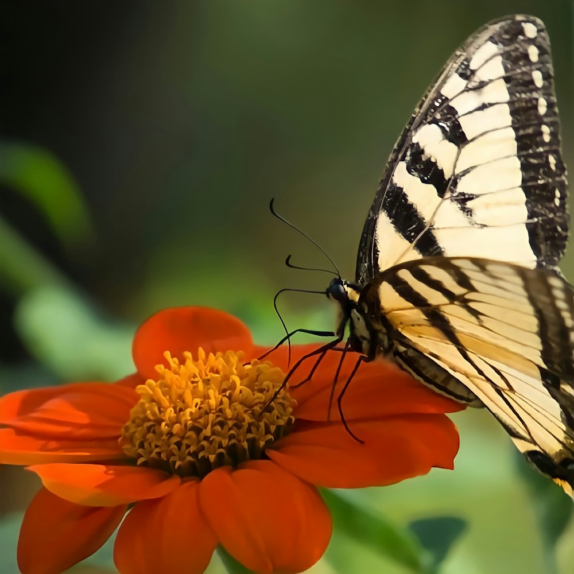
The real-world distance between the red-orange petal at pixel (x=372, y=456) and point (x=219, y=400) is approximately 0.026 m.
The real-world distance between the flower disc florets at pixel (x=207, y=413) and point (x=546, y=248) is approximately 0.069 m.
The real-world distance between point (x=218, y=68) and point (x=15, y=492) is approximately 0.097 m.
